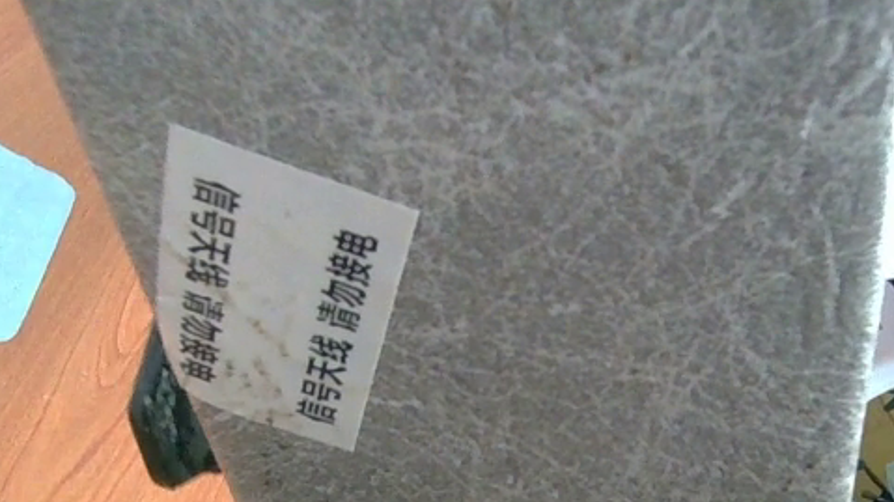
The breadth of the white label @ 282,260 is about two centimetres.
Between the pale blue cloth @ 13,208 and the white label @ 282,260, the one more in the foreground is the white label.
